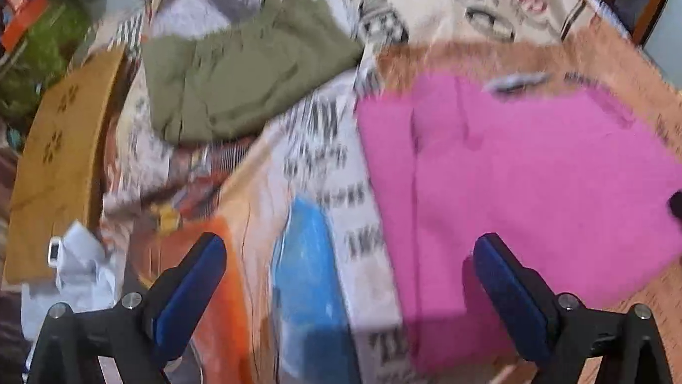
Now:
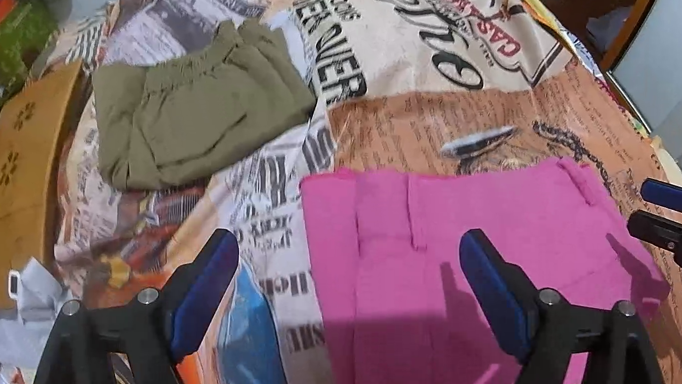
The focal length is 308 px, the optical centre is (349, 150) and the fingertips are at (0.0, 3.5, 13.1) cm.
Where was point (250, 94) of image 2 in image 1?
[299, 48]
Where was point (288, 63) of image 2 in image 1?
[333, 23]
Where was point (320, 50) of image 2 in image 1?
[363, 8]
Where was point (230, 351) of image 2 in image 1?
[283, 270]
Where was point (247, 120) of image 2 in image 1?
[298, 70]
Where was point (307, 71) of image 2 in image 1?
[351, 28]
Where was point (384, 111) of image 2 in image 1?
[426, 57]
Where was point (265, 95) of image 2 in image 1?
[314, 47]
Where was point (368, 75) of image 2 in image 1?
[409, 25]
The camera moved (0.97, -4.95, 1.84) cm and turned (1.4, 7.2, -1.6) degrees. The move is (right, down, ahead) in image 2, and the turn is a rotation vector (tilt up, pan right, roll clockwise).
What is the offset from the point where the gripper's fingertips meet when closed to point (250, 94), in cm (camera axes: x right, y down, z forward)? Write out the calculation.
Match in image 1: (299, 48)
Lens distortion: small
With the camera's turn undone = (299, 48) rotated by (-1.4, -7.2, 1.6) degrees = (262, 52)
Disparity in y = 52 - 94 = -42 px
Pixels from centre = 52 - 150 = -98 px
Depth = (focal length × move down - pixels from centre × move ahead) / disparity = (308 × (-4.95) - (-98) × 1.84) / (-42) = (-1524.6 - (-180.32)) / (-42) = -1344.28 / (-42) = 32.0 cm
Right of the camera ≈ -10.8 cm
Down from the camera ≈ -6.2 cm
From the fingertips = (right, down, depth) - fingertips = (-10.8, -6.2, 32.0) - (0.0, 3.5, 13.1) = (-10.8, -9.7, 18.9) cm
Between the fingers? no
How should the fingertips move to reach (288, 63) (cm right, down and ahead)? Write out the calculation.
Match in image 1: (333, 23)
Lens distortion: too large to triangulate
Estimated depth ≈ 32.3 cm
Right of the camera ≈ -6.7 cm
Down from the camera ≈ -9.6 cm
From the fingertips = (right, down, depth) - fingertips = (-6.7, -9.6, 32.3) - (0.0, 3.5, 13.1) = (-6.7, -13.1, 19.2) cm
Between the fingers? no
